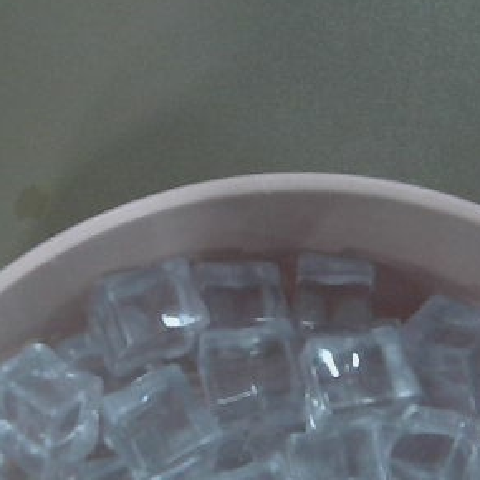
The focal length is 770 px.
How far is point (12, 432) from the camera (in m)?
0.19
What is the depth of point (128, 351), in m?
0.19
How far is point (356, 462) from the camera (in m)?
0.18
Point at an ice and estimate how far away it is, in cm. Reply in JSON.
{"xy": [462, 348], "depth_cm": 19.0}
